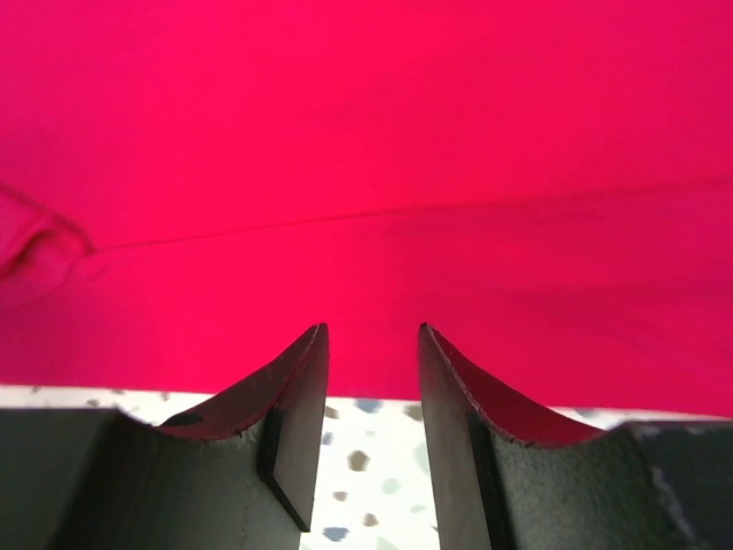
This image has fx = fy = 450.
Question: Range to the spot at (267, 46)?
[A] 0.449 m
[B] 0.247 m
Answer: [B]

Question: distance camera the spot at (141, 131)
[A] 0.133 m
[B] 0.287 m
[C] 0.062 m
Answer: [B]

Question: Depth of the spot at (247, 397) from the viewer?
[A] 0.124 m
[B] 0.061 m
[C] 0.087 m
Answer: [C]

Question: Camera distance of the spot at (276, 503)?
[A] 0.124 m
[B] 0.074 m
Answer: [B]

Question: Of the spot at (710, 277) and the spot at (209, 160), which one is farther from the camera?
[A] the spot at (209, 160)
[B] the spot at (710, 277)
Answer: [A]

